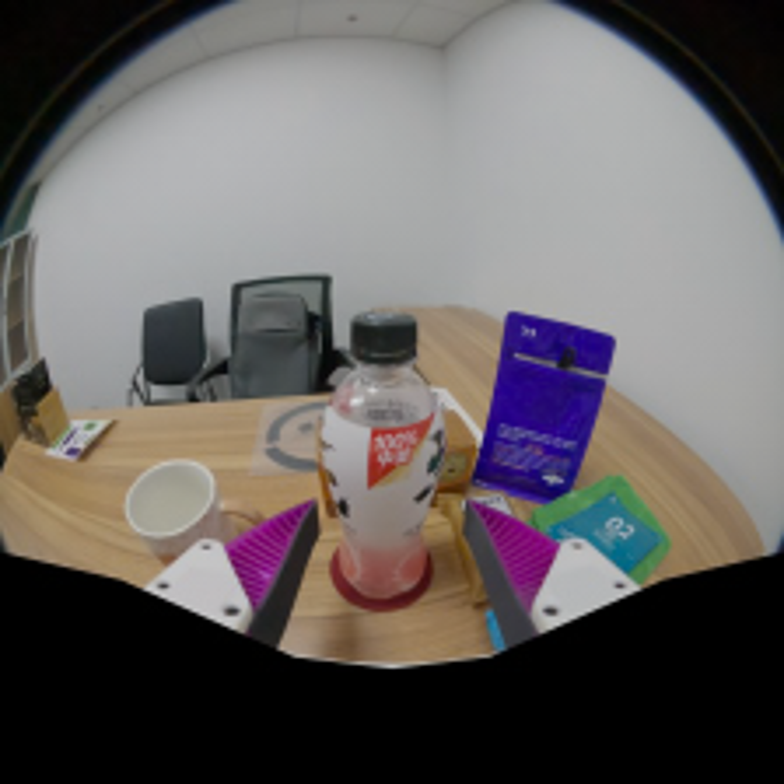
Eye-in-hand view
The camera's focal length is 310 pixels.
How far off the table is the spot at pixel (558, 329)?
Approx. 0.186 m.
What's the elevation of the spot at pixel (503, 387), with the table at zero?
Approx. 0.117 m.
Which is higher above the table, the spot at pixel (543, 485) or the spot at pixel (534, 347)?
The spot at pixel (534, 347).
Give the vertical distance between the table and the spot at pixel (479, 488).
Approx. 0.000 m.
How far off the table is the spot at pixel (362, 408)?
Approx. 0.178 m.
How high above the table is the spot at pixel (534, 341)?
Approx. 0.169 m.
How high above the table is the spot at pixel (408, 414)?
Approx. 0.175 m.
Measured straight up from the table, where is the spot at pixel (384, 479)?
Approx. 0.149 m.
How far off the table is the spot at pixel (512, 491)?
Approx. 0.000 m.
